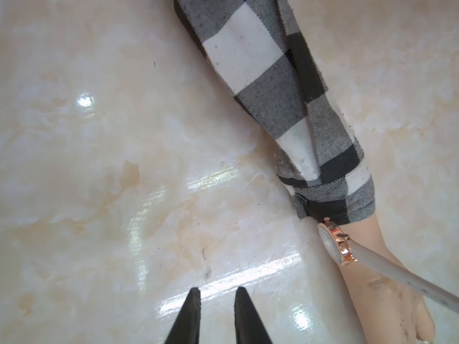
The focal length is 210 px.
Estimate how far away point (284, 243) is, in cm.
19.1
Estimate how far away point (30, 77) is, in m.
0.15
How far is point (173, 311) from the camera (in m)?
0.17
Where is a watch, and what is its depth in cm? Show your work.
Location: (334, 239)
Endpoints: (325, 247), (349, 235)
Span in pixels = sqrt((349 - 325)**2 + (247 - 235)**2) = 27 px
True span ~ 2.0 cm
Depth = focal length * true span / span in pixels = 210 * 2.0 / 27 = 15.6 cm
